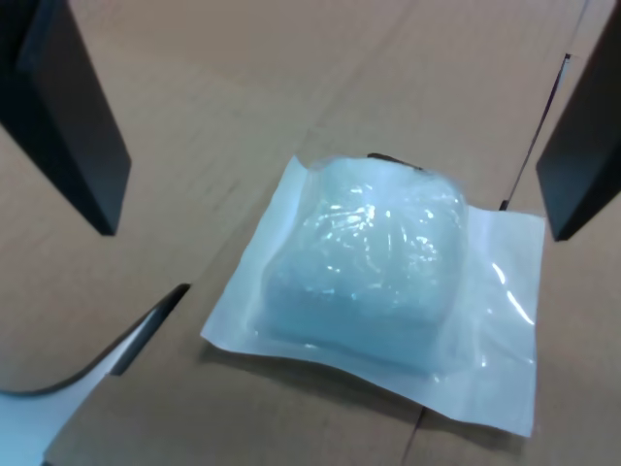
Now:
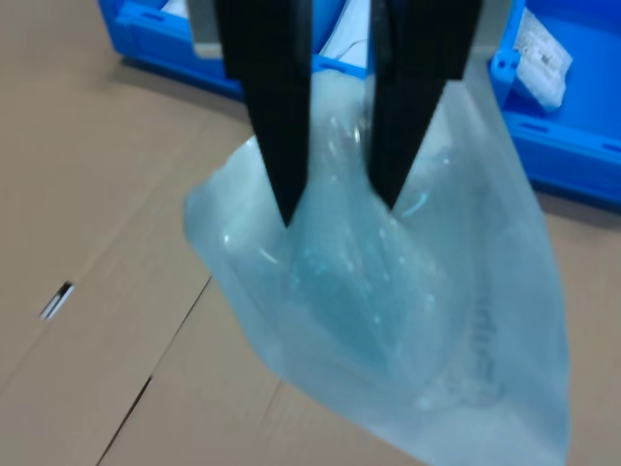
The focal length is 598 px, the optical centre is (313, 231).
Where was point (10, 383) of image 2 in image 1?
[382, 49]
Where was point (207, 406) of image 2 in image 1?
out of view
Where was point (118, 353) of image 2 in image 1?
[511, 33]
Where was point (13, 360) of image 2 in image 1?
[376, 29]
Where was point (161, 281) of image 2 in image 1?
out of view
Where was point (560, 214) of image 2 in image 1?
out of view
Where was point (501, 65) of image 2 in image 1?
out of view
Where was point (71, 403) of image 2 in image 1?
[471, 72]
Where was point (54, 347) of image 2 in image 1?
[425, 21]
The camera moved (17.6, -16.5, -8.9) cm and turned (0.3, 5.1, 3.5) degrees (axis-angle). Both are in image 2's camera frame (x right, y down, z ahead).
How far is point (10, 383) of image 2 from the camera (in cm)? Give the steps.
Match in image 1: (382, 49)
Lens distortion: small
Without the rotation = (382, 49) rotated by (-0.3, -5.1, -3.5) degrees = (317, 51)
Shift in y = 51 − 383 = -332 px
Pixels from centre = 51 − 231 = -180 px
Depth = (focal length × move down − pixels from centre × move ahead) / shift = (598 × (-16.5) − (-180) × (-8.9)) / (-332) = (-9867 − 1602) / (-332) = -11469 / (-332) = 34.5 cm
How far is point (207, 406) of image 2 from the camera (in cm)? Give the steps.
Match in image 1: out of view, so can't triangulate
Depth ≈ 34.9 cm
